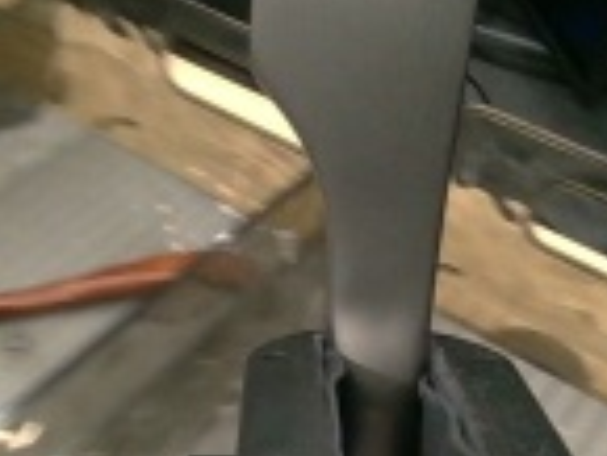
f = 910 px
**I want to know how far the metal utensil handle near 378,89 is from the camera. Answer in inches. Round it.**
3in

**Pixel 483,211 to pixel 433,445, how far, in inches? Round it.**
11in

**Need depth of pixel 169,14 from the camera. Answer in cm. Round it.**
38cm

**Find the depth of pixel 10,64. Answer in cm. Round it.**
43cm

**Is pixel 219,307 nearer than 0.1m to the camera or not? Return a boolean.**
false

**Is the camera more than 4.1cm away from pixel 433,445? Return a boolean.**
true

